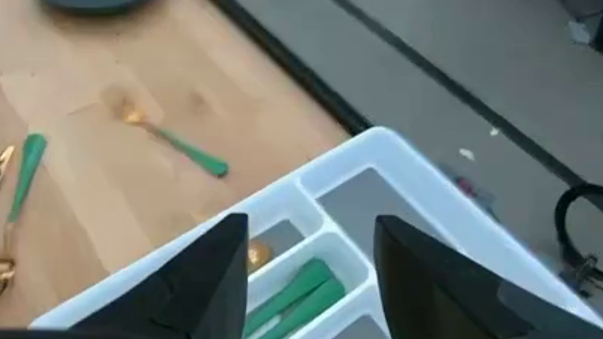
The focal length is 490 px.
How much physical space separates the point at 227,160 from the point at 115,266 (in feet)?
0.519

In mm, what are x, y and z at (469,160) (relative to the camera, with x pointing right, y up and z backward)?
(577, 34, -1715)

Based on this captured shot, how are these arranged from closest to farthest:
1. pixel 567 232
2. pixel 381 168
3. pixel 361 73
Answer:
1. pixel 381 168
2. pixel 567 232
3. pixel 361 73

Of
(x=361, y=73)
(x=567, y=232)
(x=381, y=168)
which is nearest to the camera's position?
(x=381, y=168)

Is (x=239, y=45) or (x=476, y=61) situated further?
(x=476, y=61)

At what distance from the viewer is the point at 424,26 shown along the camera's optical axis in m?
2.162

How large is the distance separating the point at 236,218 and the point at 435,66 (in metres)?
2.024

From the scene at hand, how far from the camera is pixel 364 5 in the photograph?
2204 millimetres

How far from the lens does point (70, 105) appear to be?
536 mm

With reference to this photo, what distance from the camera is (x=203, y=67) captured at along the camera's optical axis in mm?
598

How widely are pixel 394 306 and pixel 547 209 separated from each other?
67.73 inches

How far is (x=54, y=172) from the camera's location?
48.0 centimetres

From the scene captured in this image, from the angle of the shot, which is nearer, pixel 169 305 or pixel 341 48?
pixel 169 305

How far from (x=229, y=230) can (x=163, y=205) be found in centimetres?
40.3

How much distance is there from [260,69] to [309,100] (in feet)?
0.259

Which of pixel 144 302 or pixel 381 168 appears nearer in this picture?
pixel 144 302

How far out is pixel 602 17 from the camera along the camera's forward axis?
7.262 ft

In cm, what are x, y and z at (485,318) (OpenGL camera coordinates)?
(2.4, -2.0, -6.7)

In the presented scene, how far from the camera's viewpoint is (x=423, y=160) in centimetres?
49.6

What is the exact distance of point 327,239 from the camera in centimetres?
44.2

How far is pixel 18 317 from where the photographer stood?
0.393m

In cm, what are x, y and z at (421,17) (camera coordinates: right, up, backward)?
(54.1, 69.3, -219.8)

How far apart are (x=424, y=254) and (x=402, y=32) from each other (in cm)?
215.7
